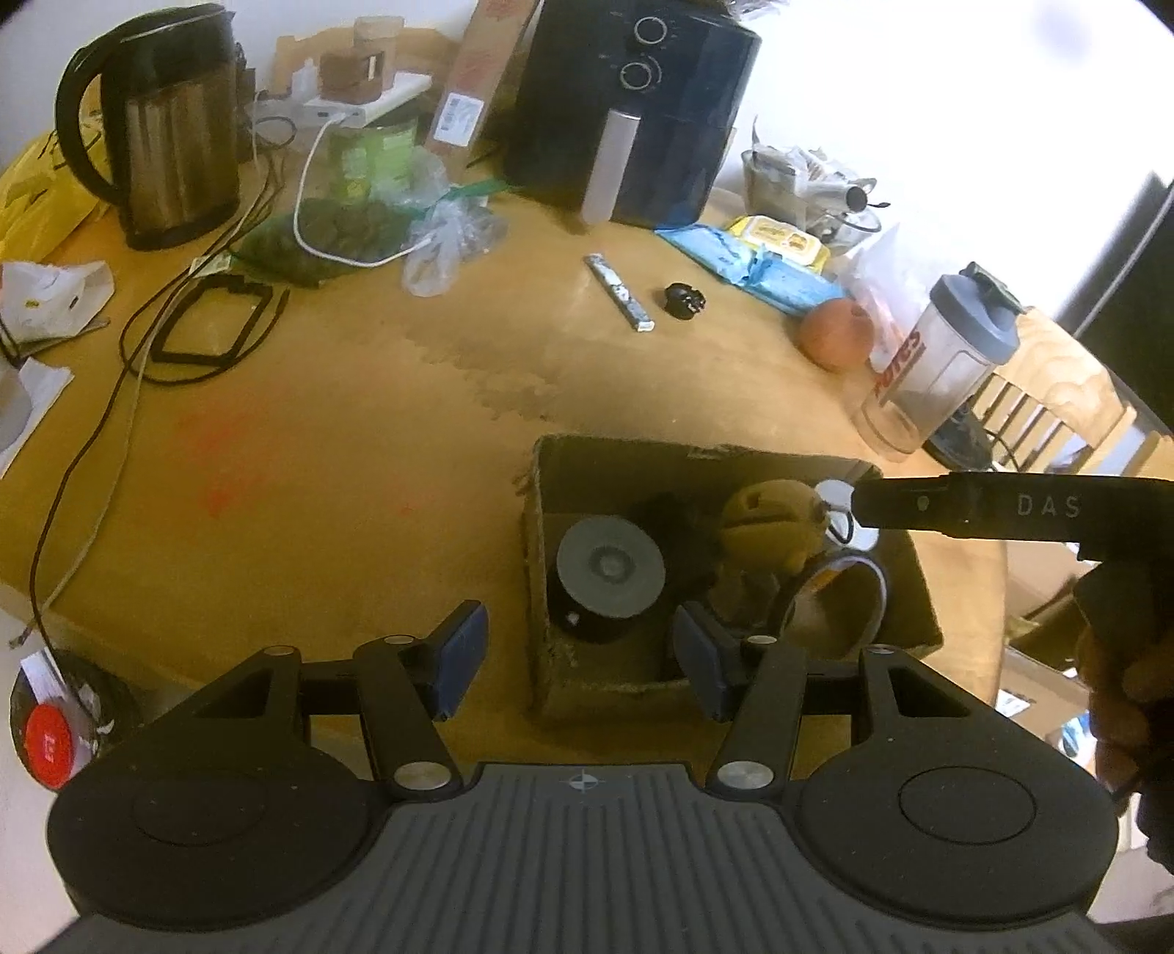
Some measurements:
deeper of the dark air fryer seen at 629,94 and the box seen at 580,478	the dark air fryer
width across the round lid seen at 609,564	0.057 m
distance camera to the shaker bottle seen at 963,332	0.336 m
